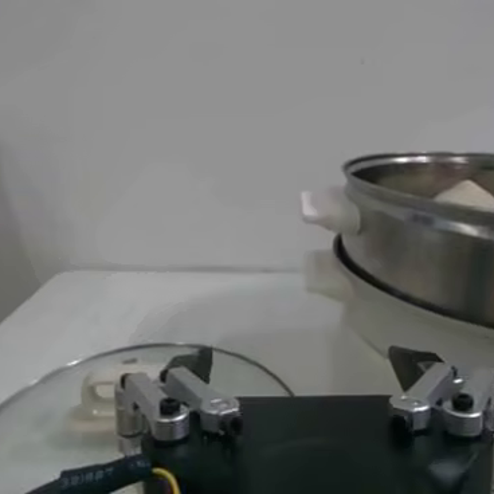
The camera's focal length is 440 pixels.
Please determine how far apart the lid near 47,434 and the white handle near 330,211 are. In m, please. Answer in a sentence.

In the real scene, the lid near 47,434 and the white handle near 330,211 are separated by 0.307 meters, point to point.

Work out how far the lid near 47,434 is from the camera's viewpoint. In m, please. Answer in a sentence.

The scene depth at the lid near 47,434 is 0.377 meters.

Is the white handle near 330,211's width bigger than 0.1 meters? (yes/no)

no

